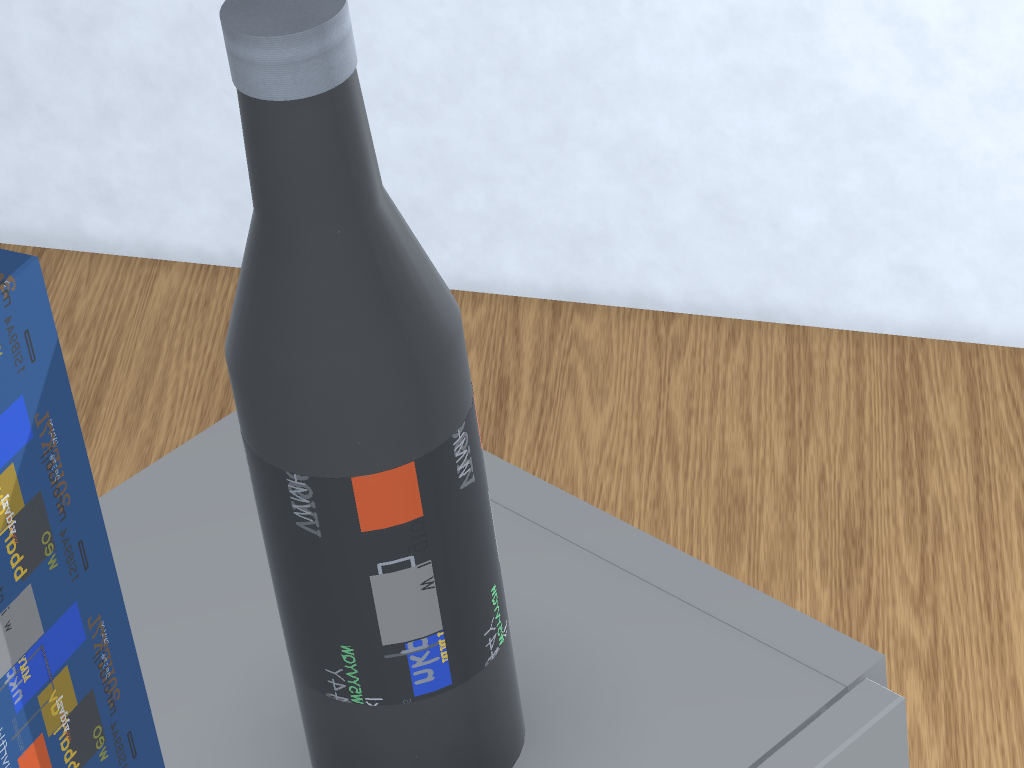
- What's the length of the vector from the point at (221, 40) to the bottle @ (360, 424)?
- 10.2 ft
- Which is closest to the camera between the bottle @ (360, 424) and the point at (221, 40)?
- the bottle @ (360, 424)
- Which has the larger distance to the camera, the point at (445, 767) or the point at (518, 120)?
- the point at (518, 120)
- Say how much deeper the point at (905, 646) sits than the point at (356, 762).
- 8.0 ft
